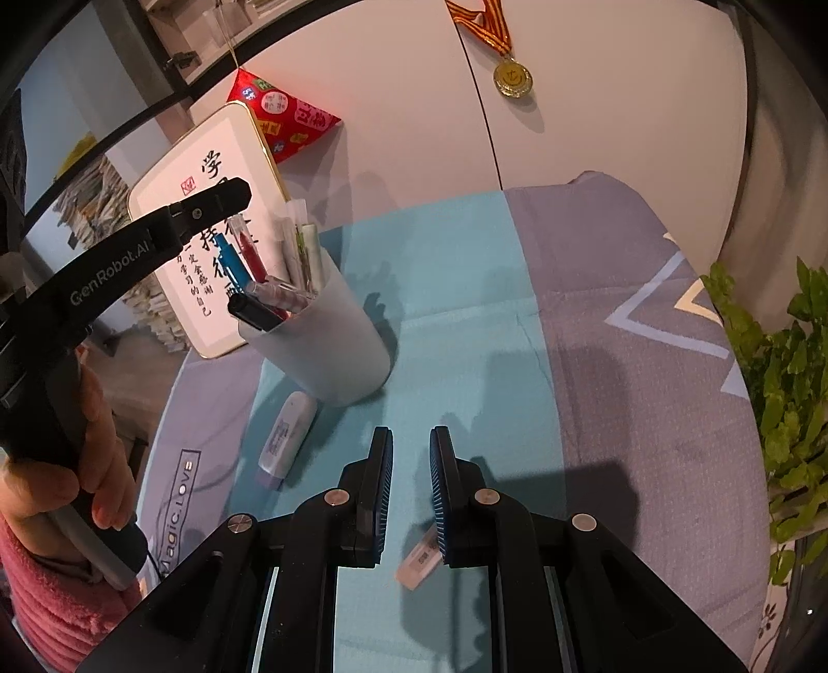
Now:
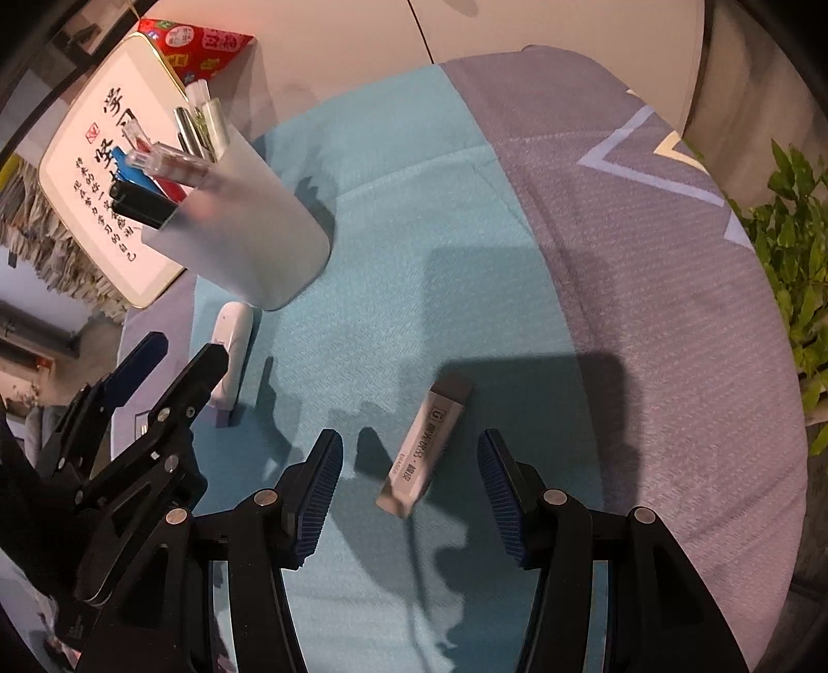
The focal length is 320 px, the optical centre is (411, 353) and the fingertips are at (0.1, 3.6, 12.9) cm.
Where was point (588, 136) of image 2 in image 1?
[618, 292]
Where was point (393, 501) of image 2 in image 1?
[407, 576]
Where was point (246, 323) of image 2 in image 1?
[310, 412]
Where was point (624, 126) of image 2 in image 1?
[652, 279]
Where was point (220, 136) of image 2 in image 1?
[317, 269]
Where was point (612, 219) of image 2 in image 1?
[622, 377]
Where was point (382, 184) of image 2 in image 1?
[441, 320]
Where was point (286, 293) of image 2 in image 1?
[349, 397]
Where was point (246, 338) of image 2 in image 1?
[307, 424]
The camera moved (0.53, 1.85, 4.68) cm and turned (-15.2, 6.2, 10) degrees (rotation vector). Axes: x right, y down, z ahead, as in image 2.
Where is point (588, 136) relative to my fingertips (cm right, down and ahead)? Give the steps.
Match in image 1: (618, 292)
Lens distortion: too large to triangulate
Estimated depth ≈ 15.3 cm
Right of the camera ≈ 11.8 cm
Down from the camera ≈ -14.5 cm
From the fingertips = (right, down, depth) − fingertips = (11.8, -14.5, 15.3) − (0.1, 3.6, 12.9) = (11.7, -18.1, 2.4) cm
Between the fingers? no
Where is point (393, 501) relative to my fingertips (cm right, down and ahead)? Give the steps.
Match in image 1: (407, 576)
Lens distortion: too large to triangulate
Estimated depth ≈ 12.5 cm
Right of the camera ≈ -0.8 cm
Down from the camera ≈ 6.3 cm
From the fingertips = (right, down, depth) − fingertips = (-0.8, 6.3, 12.5) − (0.1, 3.6, 12.9) = (-0.9, 2.7, -0.4) cm
Between the fingers? no
